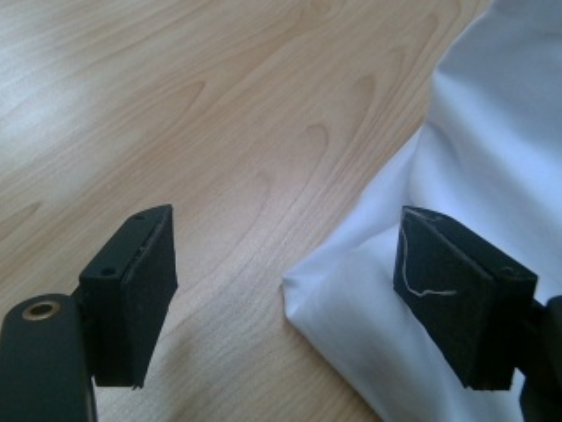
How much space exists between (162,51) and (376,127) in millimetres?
123

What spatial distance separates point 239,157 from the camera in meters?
0.173

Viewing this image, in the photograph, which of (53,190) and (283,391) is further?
(53,190)

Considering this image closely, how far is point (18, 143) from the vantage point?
162 millimetres

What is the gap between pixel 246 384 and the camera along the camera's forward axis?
123 millimetres

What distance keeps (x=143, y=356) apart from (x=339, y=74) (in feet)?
0.600

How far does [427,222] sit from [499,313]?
0.026 metres

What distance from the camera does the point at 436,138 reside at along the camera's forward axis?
0.177m

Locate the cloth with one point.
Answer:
(515,148)

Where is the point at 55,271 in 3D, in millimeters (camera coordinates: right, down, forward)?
(-83, 22, 133)

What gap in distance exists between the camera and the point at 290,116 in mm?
191

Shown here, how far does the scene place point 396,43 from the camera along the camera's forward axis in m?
0.236

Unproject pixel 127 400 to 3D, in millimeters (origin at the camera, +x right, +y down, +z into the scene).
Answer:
(-48, 59, 115)

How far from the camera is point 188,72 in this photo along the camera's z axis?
0.656 feet

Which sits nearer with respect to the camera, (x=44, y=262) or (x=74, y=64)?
(x=44, y=262)

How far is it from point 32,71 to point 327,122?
0.154 m

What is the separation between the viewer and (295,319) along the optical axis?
0.132 metres

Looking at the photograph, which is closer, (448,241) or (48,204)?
(448,241)
